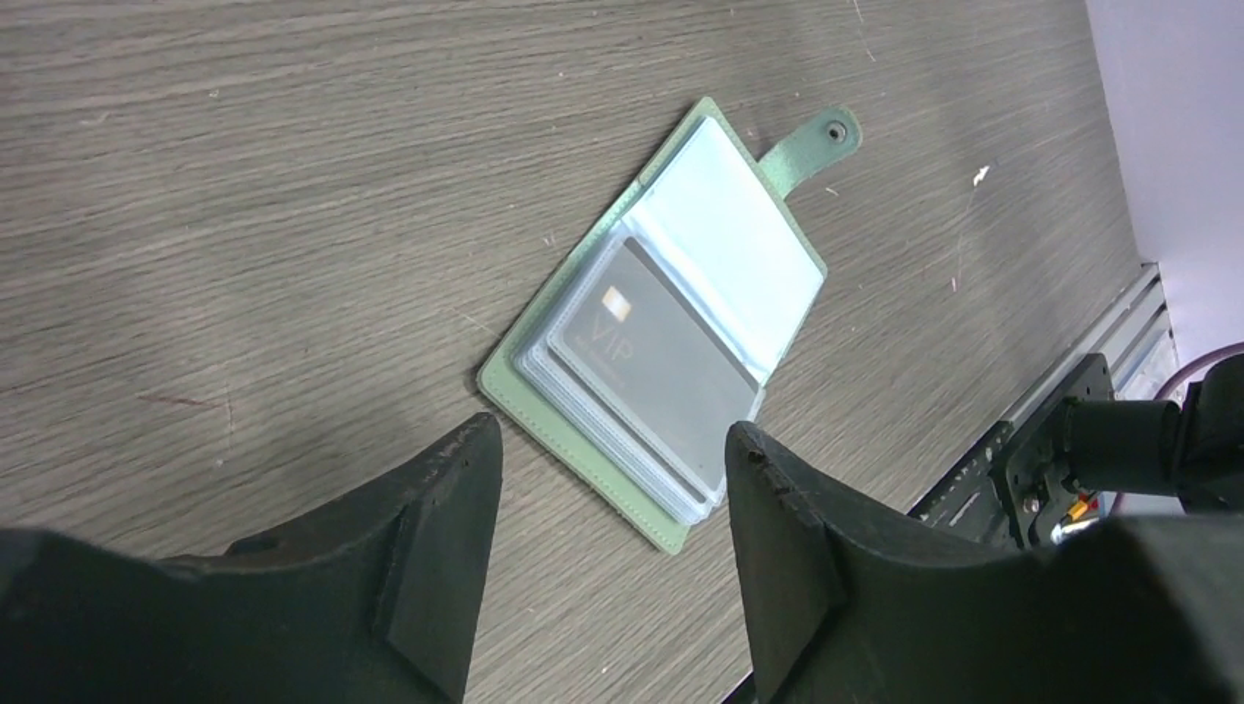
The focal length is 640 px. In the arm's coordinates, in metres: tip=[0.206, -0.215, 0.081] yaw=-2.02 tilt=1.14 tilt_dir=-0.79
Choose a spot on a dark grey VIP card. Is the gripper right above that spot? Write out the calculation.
Dark grey VIP card: at (666, 377)
Going straight down, the gripper lands at: (488, 438)
Gap right in the picture ≈ 0.059 m
Gap up in the picture ≈ 0.022 m
Picture right, in the arm's axes = (cos(yaw), sin(yaw)) = (cos(-2.02), sin(-2.02)) = (-0.434, -0.901)
Picture up, in the arm's axes = (-sin(yaw), cos(yaw)) = (0.901, -0.434)
Move = gap right × picture right + gap up × picture up = 0.059 × (-0.434, -0.901) + 0.022 × (0.901, -0.434) = (-0.006, -0.063) m
Goal = tip + move = (0.206, -0.215) + (-0.006, -0.063) = (0.200, -0.278) m
Length of the move = √((-0.006)² + (-0.063)²) = 0.063 m
Lined up (within 0.02 m)? 0.063 ≥ 0.02, so no
